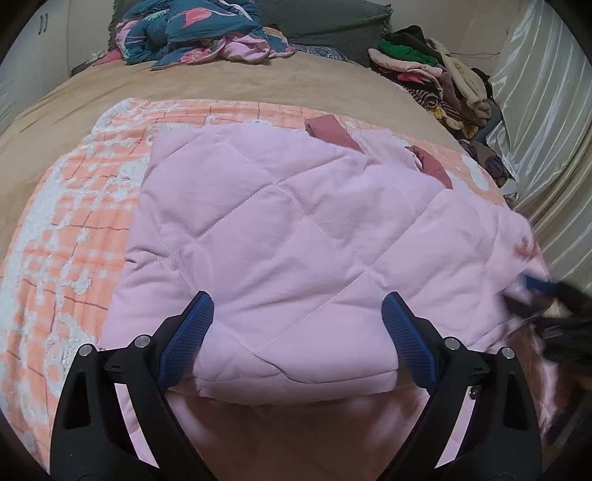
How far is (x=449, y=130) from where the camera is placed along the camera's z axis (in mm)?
1186

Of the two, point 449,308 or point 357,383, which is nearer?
point 357,383

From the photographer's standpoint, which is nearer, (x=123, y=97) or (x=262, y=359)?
(x=262, y=359)

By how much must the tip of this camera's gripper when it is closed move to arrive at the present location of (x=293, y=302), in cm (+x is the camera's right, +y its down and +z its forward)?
(-0.1, -0.5, -3.2)

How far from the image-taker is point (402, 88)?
3.554 feet

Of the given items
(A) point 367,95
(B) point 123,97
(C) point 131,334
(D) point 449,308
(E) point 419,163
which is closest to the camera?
(C) point 131,334

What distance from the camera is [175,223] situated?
0.112m

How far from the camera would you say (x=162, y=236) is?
0.358 ft

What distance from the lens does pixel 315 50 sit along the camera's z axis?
1136 mm

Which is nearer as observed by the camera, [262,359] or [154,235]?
[262,359]

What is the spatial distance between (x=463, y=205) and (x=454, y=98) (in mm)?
1550

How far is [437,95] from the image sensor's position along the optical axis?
1.071m

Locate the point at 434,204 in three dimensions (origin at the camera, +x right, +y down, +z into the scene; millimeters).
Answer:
(106, -24, 149)

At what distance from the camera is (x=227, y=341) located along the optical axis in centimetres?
8.6

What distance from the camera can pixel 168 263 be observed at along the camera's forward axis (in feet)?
0.340

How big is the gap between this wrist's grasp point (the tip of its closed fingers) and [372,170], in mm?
105

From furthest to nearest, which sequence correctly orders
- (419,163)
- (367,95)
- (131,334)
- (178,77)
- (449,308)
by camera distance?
1. (367,95)
2. (178,77)
3. (419,163)
4. (449,308)
5. (131,334)

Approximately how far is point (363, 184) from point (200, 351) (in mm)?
131

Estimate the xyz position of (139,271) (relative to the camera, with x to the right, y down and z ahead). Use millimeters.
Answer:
(-82, 19, 98)

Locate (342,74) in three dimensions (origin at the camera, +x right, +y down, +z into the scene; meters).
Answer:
(0.204, -0.706, 0.799)

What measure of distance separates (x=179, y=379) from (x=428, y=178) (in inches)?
8.51

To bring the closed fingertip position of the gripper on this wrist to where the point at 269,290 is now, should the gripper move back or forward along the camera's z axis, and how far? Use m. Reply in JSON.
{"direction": "back", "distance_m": 0.032}

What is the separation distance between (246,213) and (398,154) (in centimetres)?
27.4

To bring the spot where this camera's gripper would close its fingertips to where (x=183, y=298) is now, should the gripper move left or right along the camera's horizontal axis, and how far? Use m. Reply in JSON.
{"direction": "left", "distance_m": 0.053}

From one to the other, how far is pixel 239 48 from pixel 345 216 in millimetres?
839

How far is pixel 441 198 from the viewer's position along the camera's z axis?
156 mm
